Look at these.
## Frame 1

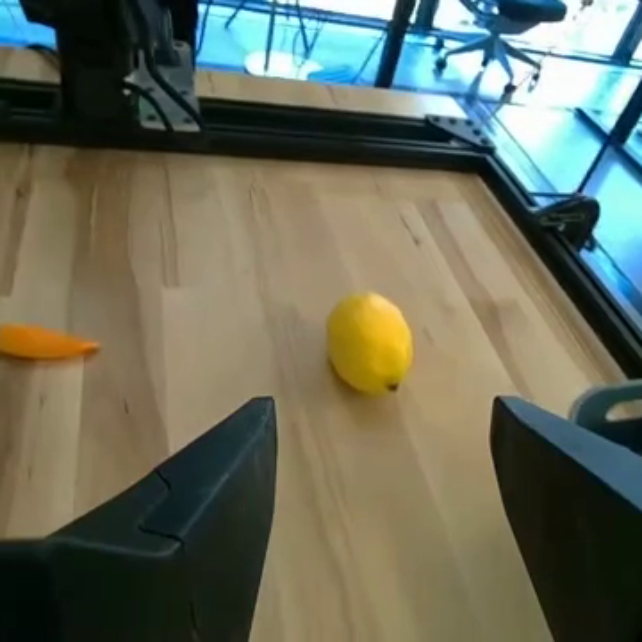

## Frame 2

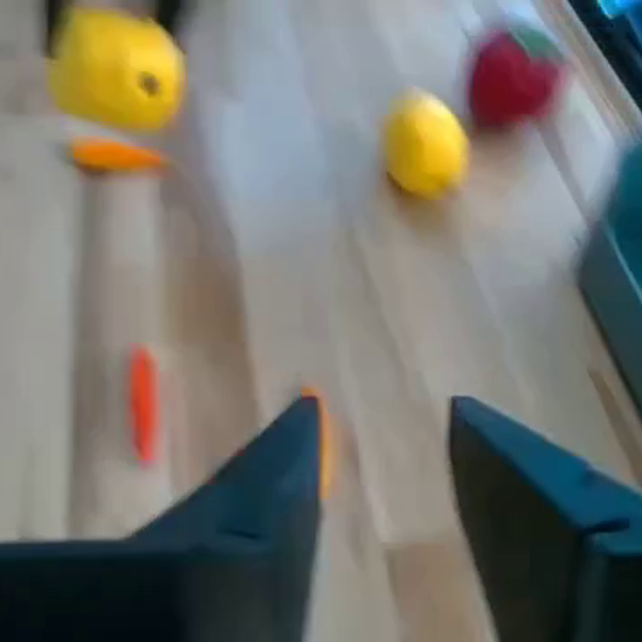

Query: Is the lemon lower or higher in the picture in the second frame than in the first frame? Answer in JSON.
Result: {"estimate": "higher"}
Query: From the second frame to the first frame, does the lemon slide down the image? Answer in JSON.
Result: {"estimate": "yes"}
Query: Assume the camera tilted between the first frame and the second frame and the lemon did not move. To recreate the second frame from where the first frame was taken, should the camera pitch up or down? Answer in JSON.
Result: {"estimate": "down"}
